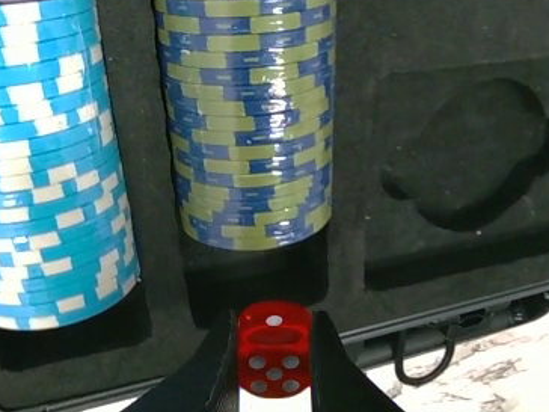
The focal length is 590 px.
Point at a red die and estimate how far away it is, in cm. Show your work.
Position in the image: (275, 326)
Endpoints: (275, 302), (275, 397)
Apparent size = 397 - 302 = 95 px
Physical size ≈ 2.3 cm
Distance = focal length * physical size / apparent size = 590 * 2.3 / 95 = 14.3 cm
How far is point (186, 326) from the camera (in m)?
0.165
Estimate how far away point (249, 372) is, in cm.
13.7
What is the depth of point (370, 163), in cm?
17.1
